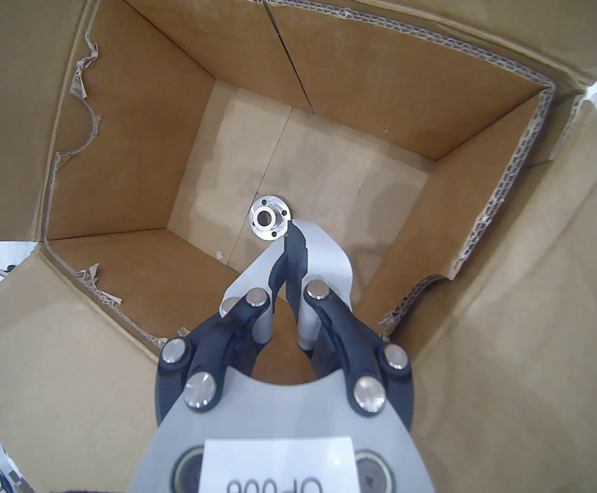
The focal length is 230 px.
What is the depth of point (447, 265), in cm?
10.2
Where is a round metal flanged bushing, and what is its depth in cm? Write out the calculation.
Location: (270, 213)
Edges: (249, 218), (290, 218)
Apparent size = 290 − 249 = 41 px
Physical size ≈ 5.0 cm
Distance from the camera = focal length × physical size ÷ apparent size = 230 × 5.0 ÷ 41 = 28.0 cm
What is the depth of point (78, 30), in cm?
15.1
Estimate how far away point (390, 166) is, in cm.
23.8
